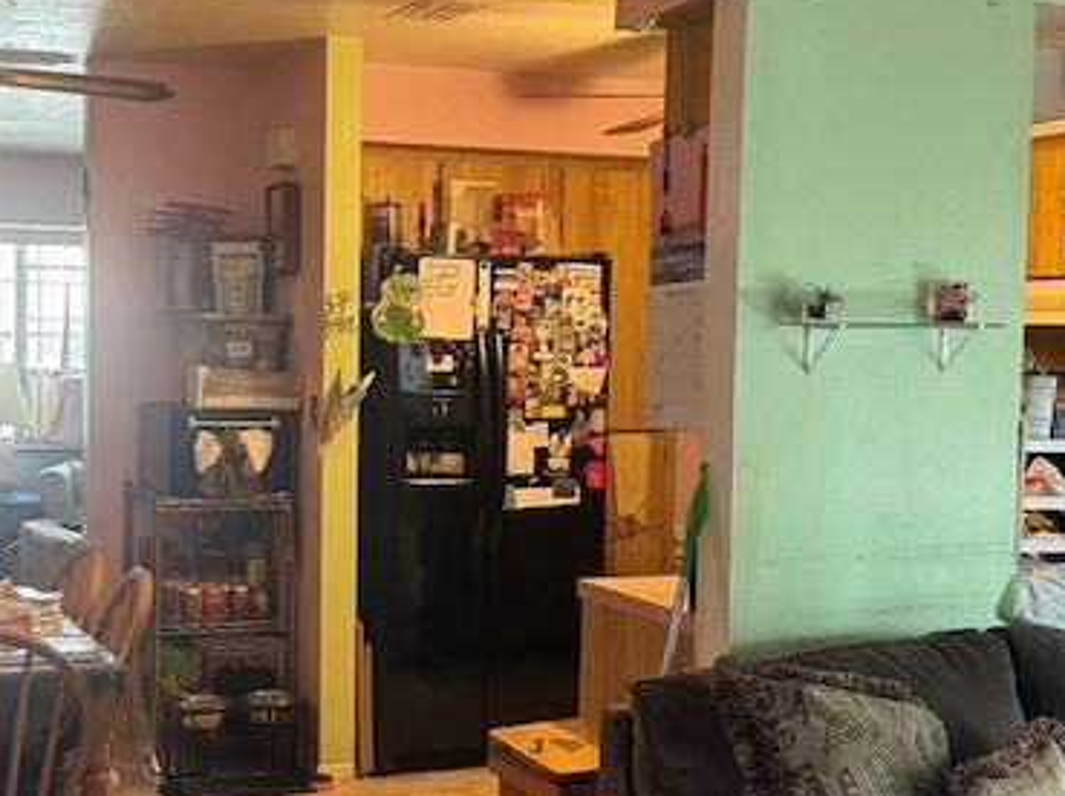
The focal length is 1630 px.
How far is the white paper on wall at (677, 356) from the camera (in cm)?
328.1
